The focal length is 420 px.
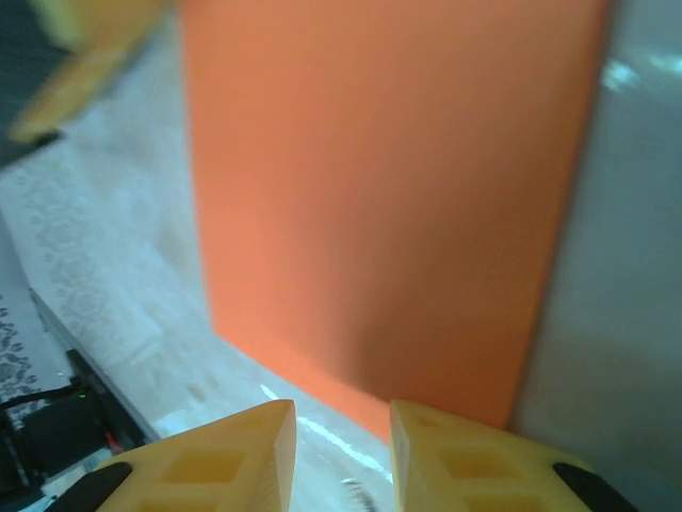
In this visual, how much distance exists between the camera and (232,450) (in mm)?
70

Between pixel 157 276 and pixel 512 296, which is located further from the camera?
pixel 157 276

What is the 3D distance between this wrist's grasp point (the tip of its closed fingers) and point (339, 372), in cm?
1.6

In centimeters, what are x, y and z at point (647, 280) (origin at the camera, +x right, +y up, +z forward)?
(3.9, -0.2, 5.3)

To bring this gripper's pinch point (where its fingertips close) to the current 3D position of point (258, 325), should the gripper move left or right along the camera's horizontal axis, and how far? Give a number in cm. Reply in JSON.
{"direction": "left", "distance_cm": 2.7}

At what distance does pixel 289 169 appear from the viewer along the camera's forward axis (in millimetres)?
95

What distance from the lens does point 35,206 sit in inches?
13.69

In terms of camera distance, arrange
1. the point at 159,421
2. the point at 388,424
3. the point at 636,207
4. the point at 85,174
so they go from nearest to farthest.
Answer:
the point at 636,207 < the point at 388,424 < the point at 85,174 < the point at 159,421

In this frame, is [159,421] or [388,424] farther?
[159,421]

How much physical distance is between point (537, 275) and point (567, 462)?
0.029 metres

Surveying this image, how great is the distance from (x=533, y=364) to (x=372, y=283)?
0.034 m

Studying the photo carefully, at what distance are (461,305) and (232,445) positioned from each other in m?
0.046

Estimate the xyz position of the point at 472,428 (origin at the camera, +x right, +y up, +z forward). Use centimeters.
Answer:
(2.3, -3.0, 7.4)

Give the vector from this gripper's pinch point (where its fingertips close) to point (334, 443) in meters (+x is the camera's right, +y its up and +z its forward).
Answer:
(-0.003, -0.018, 0.028)

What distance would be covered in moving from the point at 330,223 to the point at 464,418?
47mm

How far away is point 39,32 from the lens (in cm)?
6.9

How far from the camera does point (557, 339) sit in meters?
0.063

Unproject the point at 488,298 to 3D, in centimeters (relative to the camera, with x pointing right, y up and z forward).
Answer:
(2.5, -0.6, 7.0)

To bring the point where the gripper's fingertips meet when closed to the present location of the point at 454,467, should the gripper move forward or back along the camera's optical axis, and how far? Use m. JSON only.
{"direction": "back", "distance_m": 0.022}

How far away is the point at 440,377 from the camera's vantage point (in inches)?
3.28

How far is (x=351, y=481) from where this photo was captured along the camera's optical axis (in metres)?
0.122

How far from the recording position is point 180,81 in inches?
4.58

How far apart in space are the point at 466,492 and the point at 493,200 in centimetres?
4.2

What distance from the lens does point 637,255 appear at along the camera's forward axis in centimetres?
5.2

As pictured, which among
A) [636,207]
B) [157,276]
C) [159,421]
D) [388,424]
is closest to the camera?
[636,207]

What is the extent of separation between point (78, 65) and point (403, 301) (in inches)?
3.19

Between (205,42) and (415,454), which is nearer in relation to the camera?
(415,454)
